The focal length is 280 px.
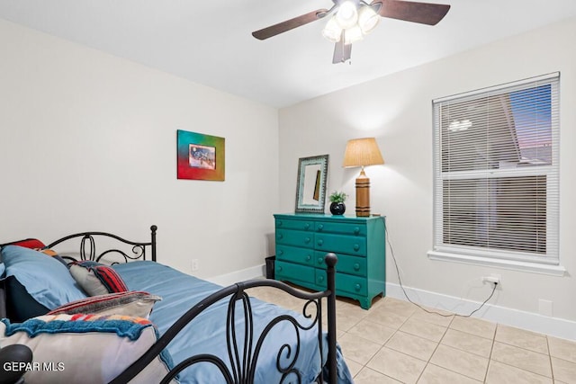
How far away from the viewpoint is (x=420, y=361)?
6.25 ft

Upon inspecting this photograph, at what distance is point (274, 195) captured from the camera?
4117mm

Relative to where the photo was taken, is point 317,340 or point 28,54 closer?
point 317,340

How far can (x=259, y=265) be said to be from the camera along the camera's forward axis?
12.8ft

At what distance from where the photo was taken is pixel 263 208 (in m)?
3.96

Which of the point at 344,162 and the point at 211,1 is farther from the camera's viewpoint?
the point at 344,162

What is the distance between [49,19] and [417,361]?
3597mm

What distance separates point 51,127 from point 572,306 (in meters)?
4.30

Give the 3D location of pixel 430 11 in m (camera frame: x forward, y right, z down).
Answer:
(1.50, 0.77, -0.98)

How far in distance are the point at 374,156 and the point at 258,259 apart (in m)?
2.10

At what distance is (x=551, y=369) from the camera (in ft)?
5.87

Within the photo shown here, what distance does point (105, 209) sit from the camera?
8.25 ft

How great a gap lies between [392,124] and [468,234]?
134 centimetres

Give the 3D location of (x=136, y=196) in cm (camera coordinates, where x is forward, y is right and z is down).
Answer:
(272, -149, 4)

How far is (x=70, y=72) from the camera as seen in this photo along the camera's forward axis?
7.60 feet

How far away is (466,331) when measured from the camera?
2.29 m

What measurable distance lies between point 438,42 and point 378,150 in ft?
3.58

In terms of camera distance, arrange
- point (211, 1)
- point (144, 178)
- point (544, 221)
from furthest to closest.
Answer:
point (144, 178)
point (544, 221)
point (211, 1)

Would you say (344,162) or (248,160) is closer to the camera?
(344,162)

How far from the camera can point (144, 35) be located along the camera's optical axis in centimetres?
226

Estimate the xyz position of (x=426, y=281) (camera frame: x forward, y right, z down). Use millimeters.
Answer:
(2826, 1409, 909)

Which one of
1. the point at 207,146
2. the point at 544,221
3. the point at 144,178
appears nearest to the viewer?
the point at 544,221

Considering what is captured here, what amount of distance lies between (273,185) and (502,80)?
2.83m
